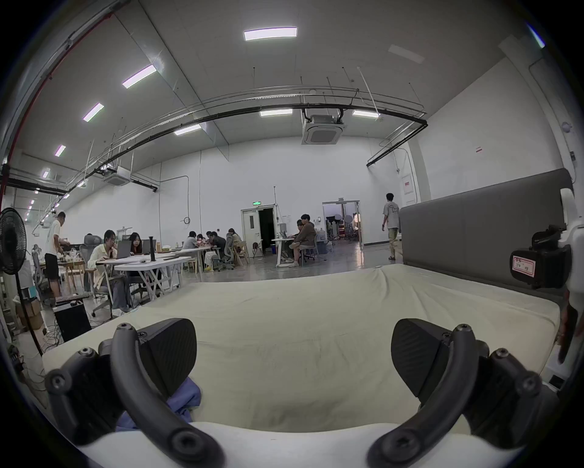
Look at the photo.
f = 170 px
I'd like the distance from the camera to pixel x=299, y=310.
about 771 mm

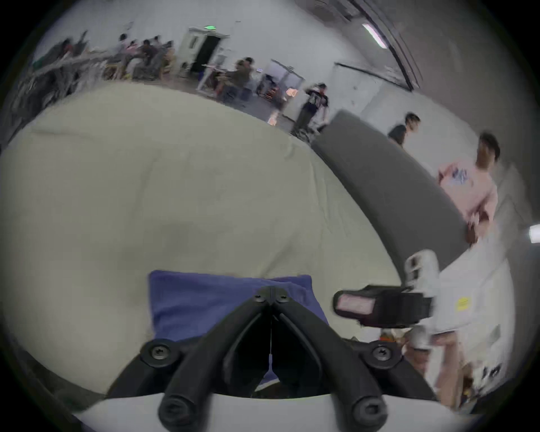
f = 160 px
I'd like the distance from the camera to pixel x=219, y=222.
about 310 mm

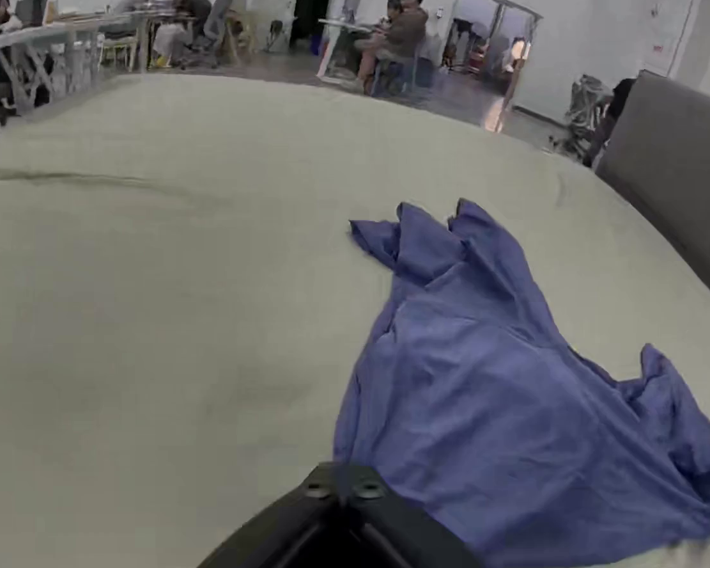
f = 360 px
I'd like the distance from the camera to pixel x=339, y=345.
about 312 mm

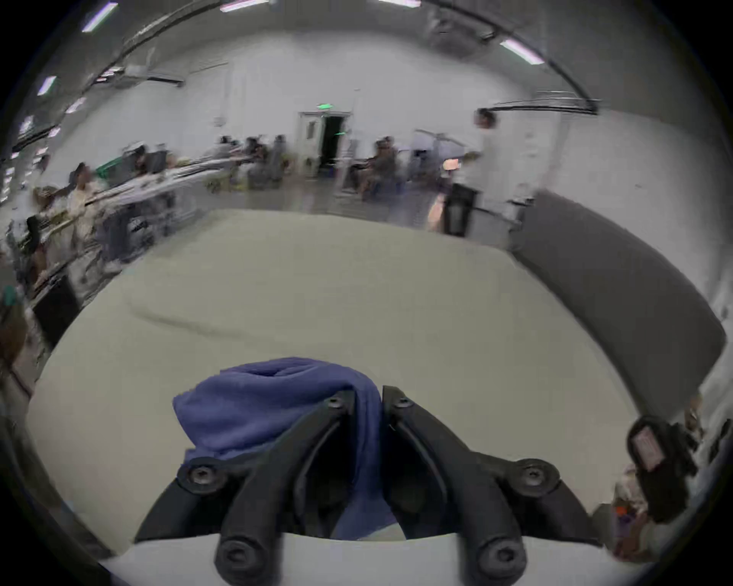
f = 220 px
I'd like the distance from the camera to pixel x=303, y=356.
about 403 mm

